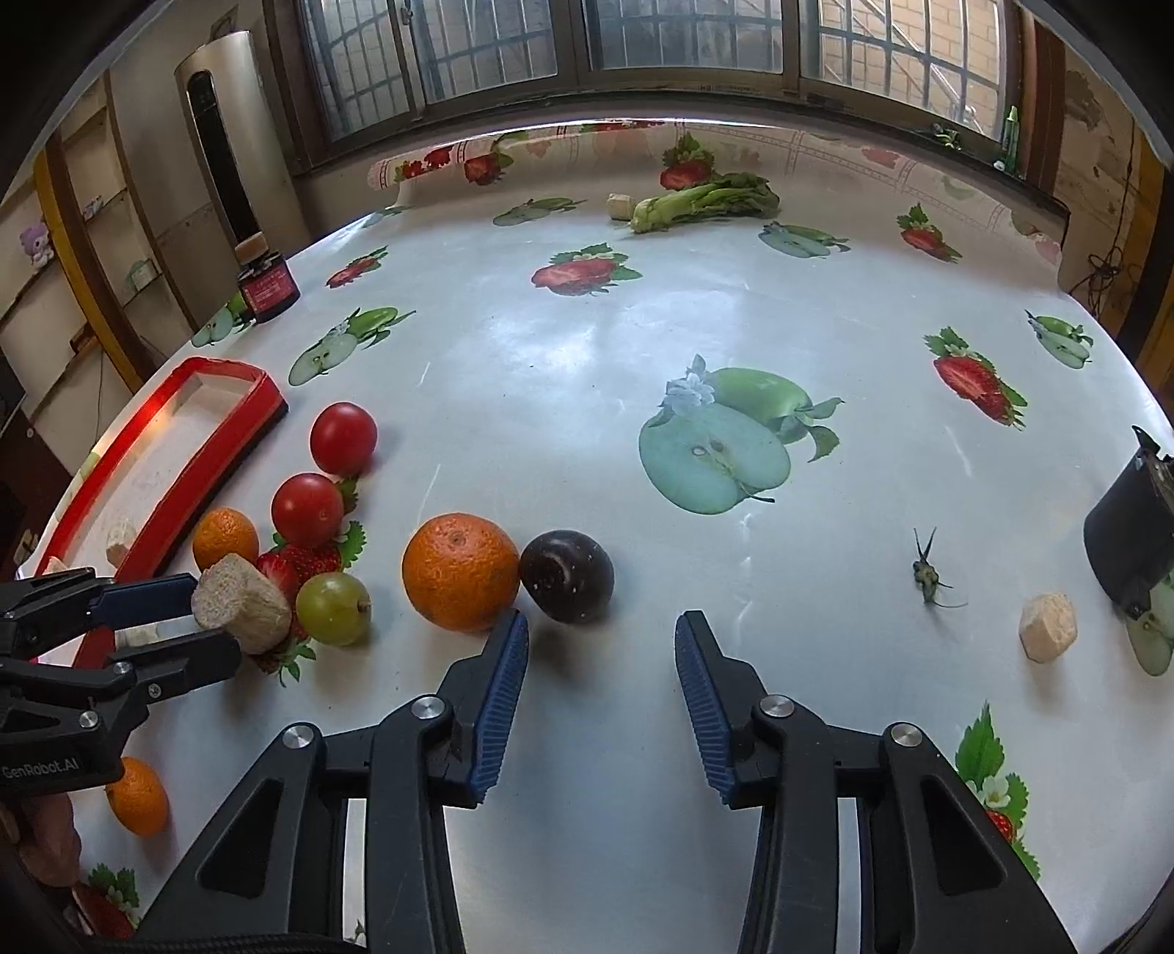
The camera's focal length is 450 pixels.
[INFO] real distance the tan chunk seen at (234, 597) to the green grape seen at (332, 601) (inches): 2
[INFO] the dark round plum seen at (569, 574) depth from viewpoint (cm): 12
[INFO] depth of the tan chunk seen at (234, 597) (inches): 5
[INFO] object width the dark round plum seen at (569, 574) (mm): 25
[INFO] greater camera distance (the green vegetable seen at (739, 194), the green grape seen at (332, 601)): green vegetable
